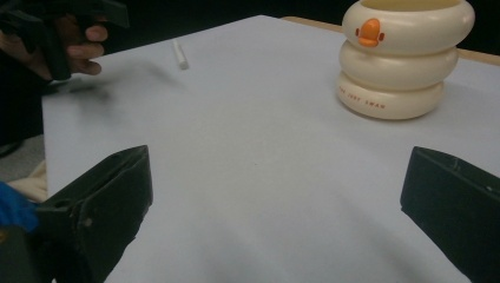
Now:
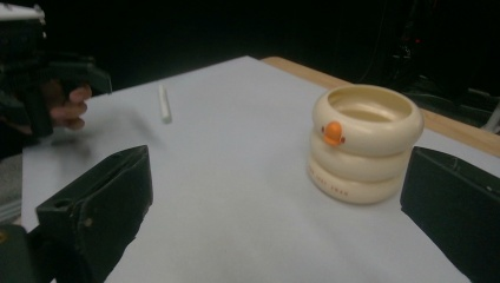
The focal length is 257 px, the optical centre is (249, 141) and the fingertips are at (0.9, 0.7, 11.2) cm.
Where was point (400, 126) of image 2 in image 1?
[447, 17]
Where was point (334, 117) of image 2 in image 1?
[370, 15]
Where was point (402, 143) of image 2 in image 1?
[449, 37]
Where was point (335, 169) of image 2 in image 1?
[371, 79]
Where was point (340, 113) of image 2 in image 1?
[377, 10]
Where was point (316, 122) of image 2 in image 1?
[349, 29]
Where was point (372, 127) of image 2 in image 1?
[414, 19]
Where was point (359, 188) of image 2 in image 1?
[397, 99]
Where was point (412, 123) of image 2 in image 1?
[460, 14]
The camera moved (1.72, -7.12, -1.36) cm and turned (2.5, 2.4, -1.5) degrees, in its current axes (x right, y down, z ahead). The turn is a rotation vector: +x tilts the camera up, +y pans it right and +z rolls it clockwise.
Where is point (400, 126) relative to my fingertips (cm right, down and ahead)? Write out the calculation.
Match in image 1: (447, 17)
Lens distortion: small
With the camera's turn undone = (447, 17) rotated by (-2.5, -2.4, 1.5) degrees = (430, 39)
Disparity in y = 39 − 126 = -87 px
Pixels from centre = 39 − 141 = -102 px
Depth = (focal length × move down − pixels from centre × move ahead) ÷ disparity = (257 × (-7.12) − (-102) × (-1.36)) ÷ (-87) = (-1829.84 − 138.72) ÷ (-87) = -1968.56 ÷ (-87) = 22.6 cm
Right of the camera = (x − centre x) × depth ÷ focal length = (400 − 249) × 22.6 ÷ 257 = 13.3 cm
Down from the camera = (y − centre y) × depth ÷ focal length = (126 − 141) × 22.6 ÷ 257 = -1.3 cm
From the fingertips = (right, down, depth) − fingertips = (13.3, -1.3, 22.6) − (0.9, 0.7, 11.2) = (12.4, -2.0, 11.4) cm
If I closed now, would that point be between the fingertips? no
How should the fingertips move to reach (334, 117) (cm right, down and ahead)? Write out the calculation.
Match in image 1: (370, 15)
Lens distortion: small
With the camera's turn undone = (370, 15) rotated by (-2.5, -2.4, 1.5) degrees = (358, 34)
Disparity in y = 34 − 117 = -83 px
Pixels from centre = 34 − 141 = -107 px
Depth = (focal length × move down − pixels from centre × move ahead) ÷ disparity = (257 × (-7.12) − (-107) × (-1.36)) ÷ (-83) = (-1829.84 − 145.52) ÷ (-83) = -1975.36 ÷ (-83) = 23.8 cm
Right of the camera = (x − centre x) × depth ÷ focal length = (334 − 249) × 23.8 ÷ 257 = 7.9 cm
Down from the camera = (y − centre y) × depth ÷ focal length = (117 − 141) × 23.8 ÷ 257 = -2.2 cm
From the fingertips = (right, down, depth) − fingertips = (7.9, -2.2, 23.8) − (0.9, 0.7, 11.2) = (7.0, -2.9, 12.6) cm
If I closed now, would that point be between the fingertips? no
